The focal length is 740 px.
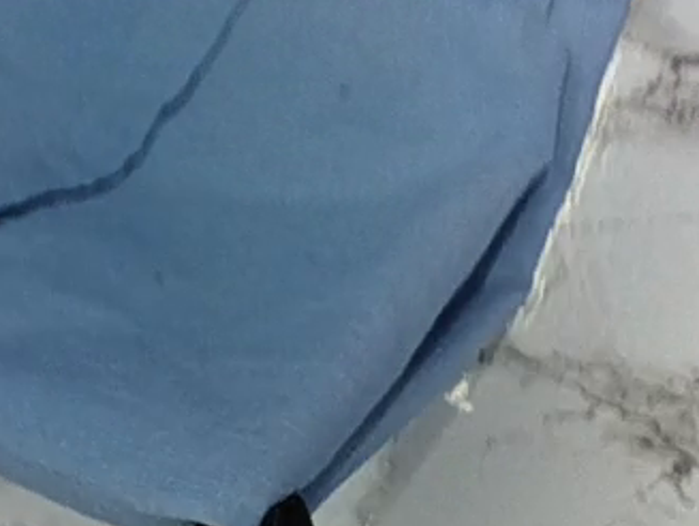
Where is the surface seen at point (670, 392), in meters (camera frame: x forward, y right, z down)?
(0.205, 0.096, 0.040)

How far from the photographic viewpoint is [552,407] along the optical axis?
8.32 inches

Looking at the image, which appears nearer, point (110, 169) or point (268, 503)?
point (268, 503)

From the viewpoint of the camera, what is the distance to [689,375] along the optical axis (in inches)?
8.03

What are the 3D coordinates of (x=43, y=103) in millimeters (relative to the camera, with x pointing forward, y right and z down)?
(222, -99, -51)

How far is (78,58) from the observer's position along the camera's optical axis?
0.23 m

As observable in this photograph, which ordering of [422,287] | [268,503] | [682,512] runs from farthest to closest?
[682,512], [422,287], [268,503]

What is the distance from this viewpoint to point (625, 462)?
20.5cm

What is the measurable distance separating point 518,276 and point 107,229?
11.7cm

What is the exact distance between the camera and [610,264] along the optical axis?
8.38 inches

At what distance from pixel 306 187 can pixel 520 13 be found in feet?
0.28

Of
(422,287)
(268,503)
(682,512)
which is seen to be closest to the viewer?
(268,503)

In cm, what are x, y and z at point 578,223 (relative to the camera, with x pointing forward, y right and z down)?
(21.6, 6.9, -1.1)

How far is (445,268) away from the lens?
0.17m

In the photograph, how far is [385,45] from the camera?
21.3 centimetres

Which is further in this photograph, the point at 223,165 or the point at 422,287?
the point at 223,165

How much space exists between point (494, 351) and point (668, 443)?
0.06 m

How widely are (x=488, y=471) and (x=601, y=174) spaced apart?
0.09 meters

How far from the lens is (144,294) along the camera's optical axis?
17.6 cm

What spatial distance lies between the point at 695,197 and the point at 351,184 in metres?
0.11

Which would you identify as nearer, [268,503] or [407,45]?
[268,503]

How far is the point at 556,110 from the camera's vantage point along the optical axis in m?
0.21
